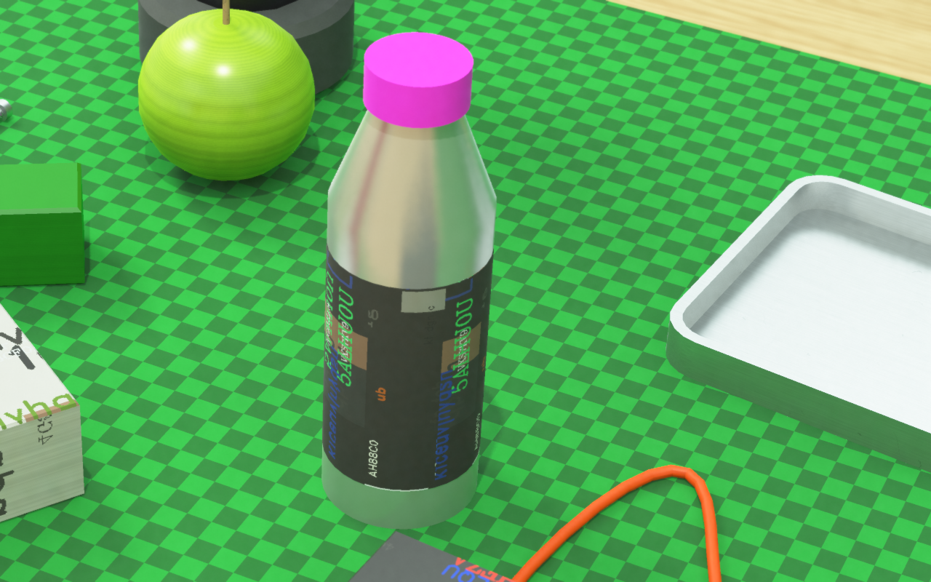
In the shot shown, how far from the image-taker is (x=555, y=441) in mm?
773

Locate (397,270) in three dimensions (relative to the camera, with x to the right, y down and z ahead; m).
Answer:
(-0.019, -0.006, 0.680)

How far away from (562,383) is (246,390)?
4.07 inches

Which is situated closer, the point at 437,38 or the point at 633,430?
the point at 437,38

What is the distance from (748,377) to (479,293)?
0.430ft

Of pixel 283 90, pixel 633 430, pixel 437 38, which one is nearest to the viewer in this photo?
pixel 437 38

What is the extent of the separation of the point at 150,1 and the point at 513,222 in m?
0.17

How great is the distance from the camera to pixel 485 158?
2.981 feet

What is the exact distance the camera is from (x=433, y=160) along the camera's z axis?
0.67 metres

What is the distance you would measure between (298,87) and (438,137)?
20.4cm

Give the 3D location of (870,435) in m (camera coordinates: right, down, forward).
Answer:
(0.129, 0.046, 0.776)

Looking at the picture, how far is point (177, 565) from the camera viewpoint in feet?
2.35

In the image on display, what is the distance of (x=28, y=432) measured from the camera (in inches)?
28.12

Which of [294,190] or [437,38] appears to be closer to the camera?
[437,38]

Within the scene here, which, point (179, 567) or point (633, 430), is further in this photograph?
point (633, 430)

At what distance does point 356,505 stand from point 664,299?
160mm

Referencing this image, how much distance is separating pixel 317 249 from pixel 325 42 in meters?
0.11

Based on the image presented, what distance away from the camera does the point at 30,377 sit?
0.73 meters

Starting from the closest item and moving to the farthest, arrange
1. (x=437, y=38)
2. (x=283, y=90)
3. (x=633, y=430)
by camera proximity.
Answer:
(x=437, y=38), (x=633, y=430), (x=283, y=90)

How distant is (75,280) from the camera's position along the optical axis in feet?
2.71

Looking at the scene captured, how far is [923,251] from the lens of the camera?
2.846ft

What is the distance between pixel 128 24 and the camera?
978mm

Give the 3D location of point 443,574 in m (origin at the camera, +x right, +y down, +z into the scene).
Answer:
(-0.006, 0.071, 0.610)
